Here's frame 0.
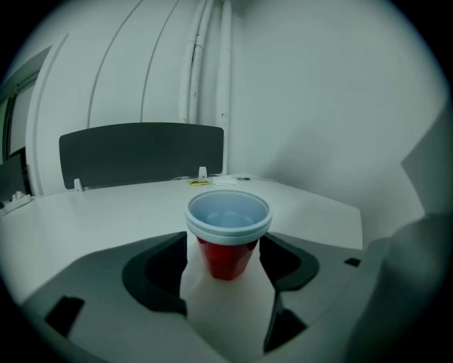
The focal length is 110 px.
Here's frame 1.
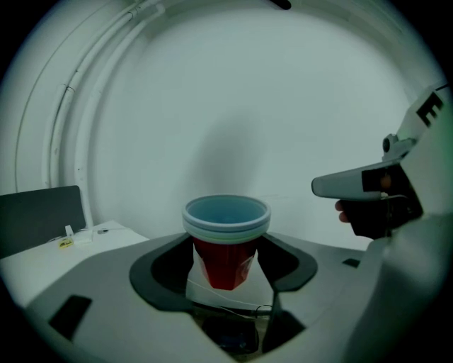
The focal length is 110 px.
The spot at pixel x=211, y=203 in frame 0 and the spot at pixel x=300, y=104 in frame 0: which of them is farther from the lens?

The spot at pixel x=300, y=104 in frame 0

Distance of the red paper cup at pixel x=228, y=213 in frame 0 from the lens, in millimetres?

Approximately 99 mm

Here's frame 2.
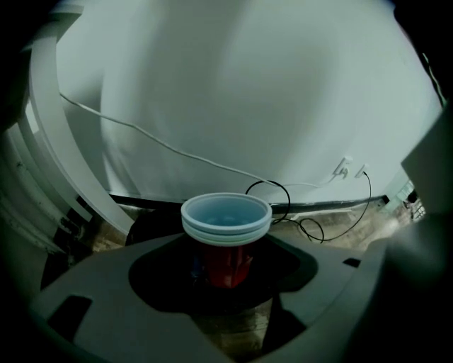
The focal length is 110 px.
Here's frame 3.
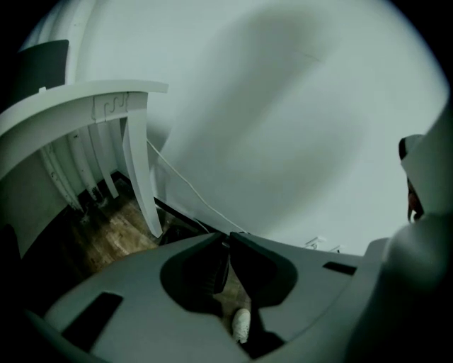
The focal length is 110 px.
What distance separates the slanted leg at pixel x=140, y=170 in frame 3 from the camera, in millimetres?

Approximately 256 mm

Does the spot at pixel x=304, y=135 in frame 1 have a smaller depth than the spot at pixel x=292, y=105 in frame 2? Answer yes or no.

No

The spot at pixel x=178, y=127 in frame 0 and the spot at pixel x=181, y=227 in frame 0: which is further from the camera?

The spot at pixel x=178, y=127 in frame 0

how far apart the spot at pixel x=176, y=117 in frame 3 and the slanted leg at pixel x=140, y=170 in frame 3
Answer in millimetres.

Approximately 225 mm

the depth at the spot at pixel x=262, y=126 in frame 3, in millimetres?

Approximately 279 mm

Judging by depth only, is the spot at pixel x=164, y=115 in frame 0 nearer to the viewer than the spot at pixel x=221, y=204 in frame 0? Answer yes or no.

No

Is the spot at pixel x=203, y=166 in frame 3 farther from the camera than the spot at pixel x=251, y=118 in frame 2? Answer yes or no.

Yes

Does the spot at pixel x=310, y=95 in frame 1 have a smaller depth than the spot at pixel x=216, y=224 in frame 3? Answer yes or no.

Yes

